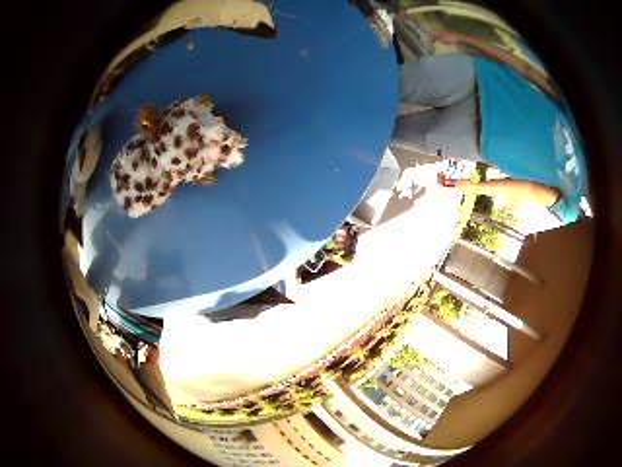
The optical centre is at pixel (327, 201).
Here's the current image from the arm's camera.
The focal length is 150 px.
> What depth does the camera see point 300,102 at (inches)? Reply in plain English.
The distance between the lens and point 300,102 is 7.8 in.
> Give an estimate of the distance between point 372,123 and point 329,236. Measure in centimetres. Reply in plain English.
The estimated distance from point 329,236 to point 372,123 is 28.5 cm.
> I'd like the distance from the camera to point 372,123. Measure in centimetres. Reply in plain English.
From the lens, point 372,123 is about 29.5 cm away.
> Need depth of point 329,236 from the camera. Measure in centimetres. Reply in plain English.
Point 329,236 appears at a camera distance of 34.4 cm.
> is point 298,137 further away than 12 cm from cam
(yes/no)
Yes
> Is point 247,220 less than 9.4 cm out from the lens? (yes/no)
No
